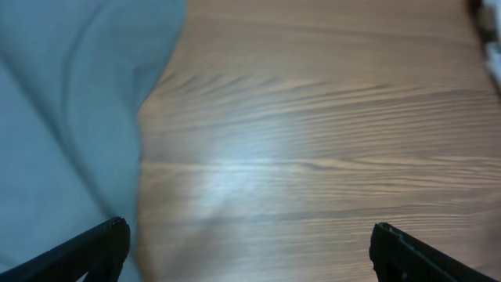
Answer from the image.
Input: TCP to the grey cloth seen at x=86, y=48, side/vertical/depth components, in millimeters? Just the number. Use signs: + is right and down and forward.
Output: (-192, -41, 239)
